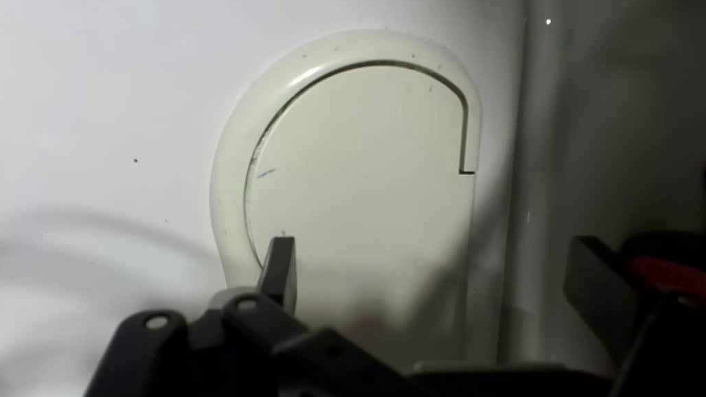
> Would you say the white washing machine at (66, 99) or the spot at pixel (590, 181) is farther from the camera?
The spot at pixel (590, 181)
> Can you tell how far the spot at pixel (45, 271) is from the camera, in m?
0.21 m
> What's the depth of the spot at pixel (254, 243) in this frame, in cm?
23 cm
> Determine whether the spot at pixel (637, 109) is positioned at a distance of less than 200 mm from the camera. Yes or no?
No
